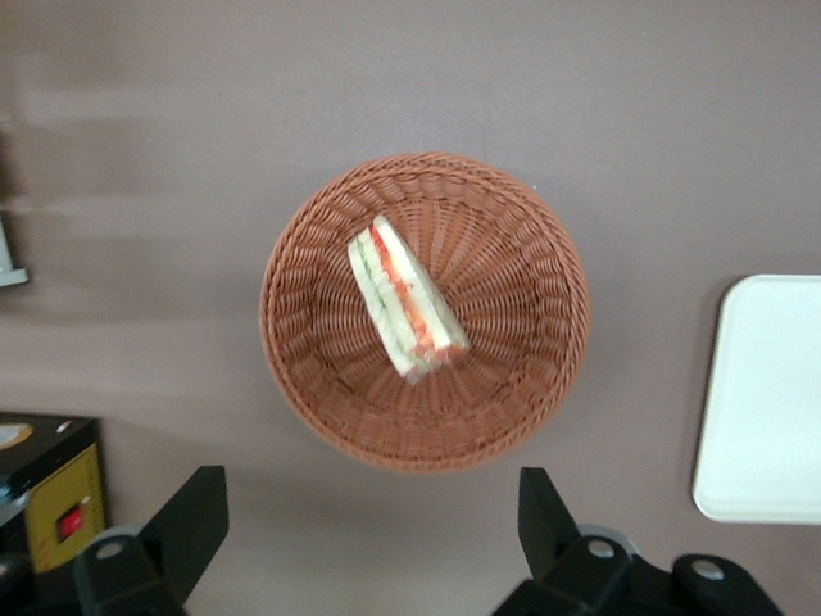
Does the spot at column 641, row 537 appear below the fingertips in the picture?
Yes

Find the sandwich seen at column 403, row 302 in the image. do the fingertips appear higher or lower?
Lower

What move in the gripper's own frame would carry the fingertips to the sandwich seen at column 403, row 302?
Right: 0.5 cm, then up: 2.4 cm, then forward: 23.6 cm

